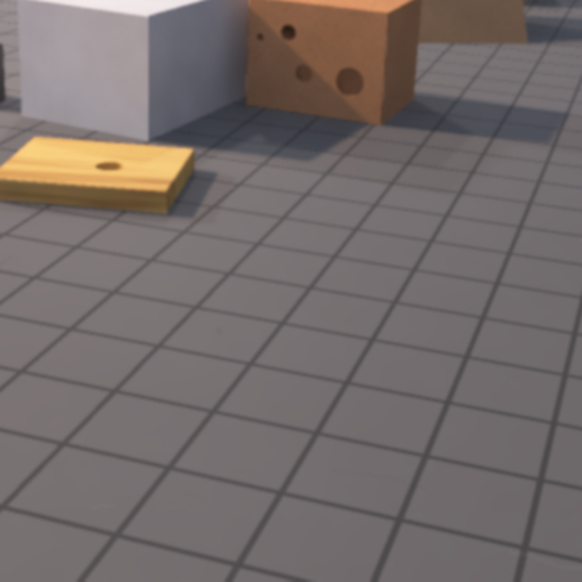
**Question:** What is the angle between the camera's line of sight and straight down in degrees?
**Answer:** 66 deg

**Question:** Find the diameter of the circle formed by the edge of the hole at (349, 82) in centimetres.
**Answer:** 1.6 cm

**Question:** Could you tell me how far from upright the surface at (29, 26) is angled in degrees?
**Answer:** 0 deg

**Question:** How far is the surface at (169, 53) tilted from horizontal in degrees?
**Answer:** 90 deg

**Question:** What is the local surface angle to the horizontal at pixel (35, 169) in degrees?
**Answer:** 0 deg

